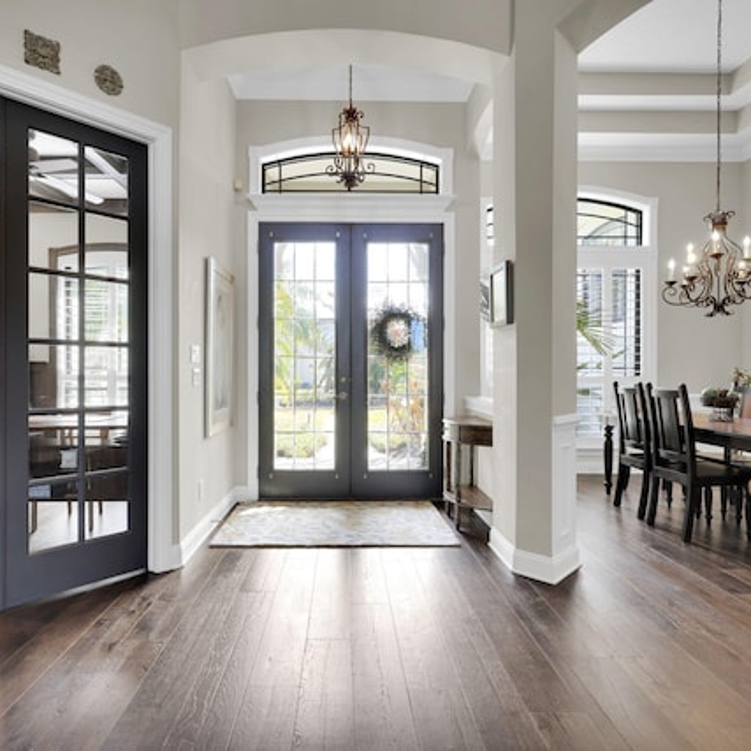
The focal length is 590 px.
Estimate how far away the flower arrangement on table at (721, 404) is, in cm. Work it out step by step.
Edges: (700, 400), (738, 400)
Physical size ≈ 28.8 cm
Size in the image = 738 - 700 = 38 px
Distance from the camera = focal length * physical size / size in the image = 590 * 28.8 / 38 = 447.2 cm
